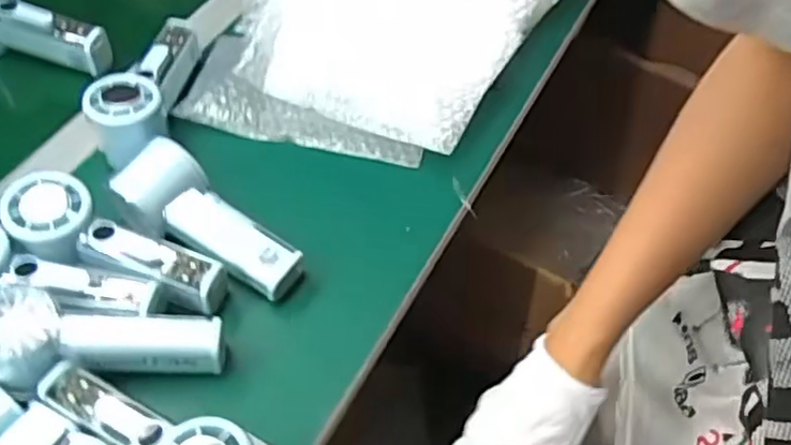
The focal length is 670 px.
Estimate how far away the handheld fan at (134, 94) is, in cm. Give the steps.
Edges: (95, 136), (200, 50)
Physical size ≈ 11.4 cm
Size in the image = √((200 − 95)² + (136 − 50)²) = 136 px
Distance = focal length × physical size / size in the image = 670 × 11.4 / 136 = 56.2 cm
